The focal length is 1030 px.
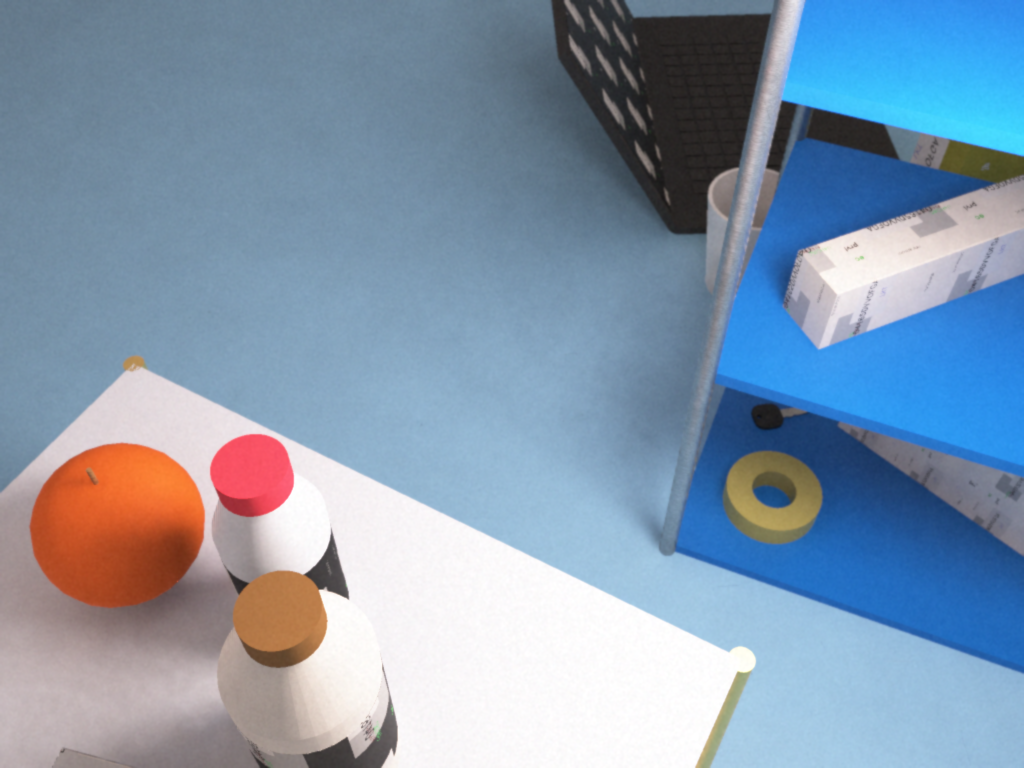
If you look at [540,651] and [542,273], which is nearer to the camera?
[540,651]

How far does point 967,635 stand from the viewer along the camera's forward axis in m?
0.696

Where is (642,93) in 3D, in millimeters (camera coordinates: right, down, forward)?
(132, -293, 1038)

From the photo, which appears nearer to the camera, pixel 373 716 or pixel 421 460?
pixel 373 716

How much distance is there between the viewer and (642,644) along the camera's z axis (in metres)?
0.484

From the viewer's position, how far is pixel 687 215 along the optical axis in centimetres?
95.8

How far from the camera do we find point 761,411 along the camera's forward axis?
0.813 m

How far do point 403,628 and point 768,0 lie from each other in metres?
0.984

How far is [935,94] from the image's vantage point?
431 mm

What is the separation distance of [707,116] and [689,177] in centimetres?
9.9

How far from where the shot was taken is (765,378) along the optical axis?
587 mm

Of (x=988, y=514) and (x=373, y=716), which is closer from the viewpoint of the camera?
(x=373, y=716)

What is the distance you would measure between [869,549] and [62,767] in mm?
547

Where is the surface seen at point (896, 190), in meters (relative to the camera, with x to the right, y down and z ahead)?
(0.257, -0.130, 0.688)

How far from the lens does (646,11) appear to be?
119.7 cm

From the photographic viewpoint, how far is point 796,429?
0.806 meters

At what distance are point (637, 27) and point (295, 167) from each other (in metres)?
0.423
